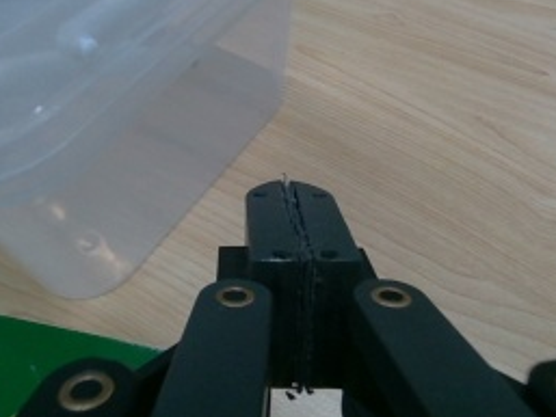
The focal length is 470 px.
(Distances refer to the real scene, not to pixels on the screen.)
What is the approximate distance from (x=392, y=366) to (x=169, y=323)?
0.517 ft

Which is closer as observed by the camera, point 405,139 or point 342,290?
point 342,290

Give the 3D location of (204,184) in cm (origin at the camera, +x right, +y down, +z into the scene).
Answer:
(-3.7, -1.2, 23.6)

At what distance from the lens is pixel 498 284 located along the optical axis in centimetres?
22.1

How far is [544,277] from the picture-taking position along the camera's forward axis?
8.79 inches

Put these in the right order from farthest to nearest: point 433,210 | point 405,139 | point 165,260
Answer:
1. point 405,139
2. point 433,210
3. point 165,260

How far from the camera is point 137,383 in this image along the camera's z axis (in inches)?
2.36

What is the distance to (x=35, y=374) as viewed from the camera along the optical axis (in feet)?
0.395

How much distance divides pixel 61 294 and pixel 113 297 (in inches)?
0.88

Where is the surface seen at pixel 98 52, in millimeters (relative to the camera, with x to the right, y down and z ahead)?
(-51, -44, 129)

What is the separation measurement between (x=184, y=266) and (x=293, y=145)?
0.090 metres

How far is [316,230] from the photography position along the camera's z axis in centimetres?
9.5

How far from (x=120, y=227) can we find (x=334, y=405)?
0.365 ft

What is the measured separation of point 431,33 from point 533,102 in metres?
0.078

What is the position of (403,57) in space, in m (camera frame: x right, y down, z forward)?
(0.078, -0.096, 0.298)

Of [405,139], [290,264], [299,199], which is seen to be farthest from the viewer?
[405,139]

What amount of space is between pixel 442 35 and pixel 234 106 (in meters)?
0.169

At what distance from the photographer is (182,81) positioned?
0.575 feet

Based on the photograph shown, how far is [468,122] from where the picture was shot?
271 mm

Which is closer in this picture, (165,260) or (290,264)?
(290,264)

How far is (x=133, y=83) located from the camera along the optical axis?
0.144 meters

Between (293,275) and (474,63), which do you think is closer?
(293,275)

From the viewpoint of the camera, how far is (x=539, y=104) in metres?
0.280
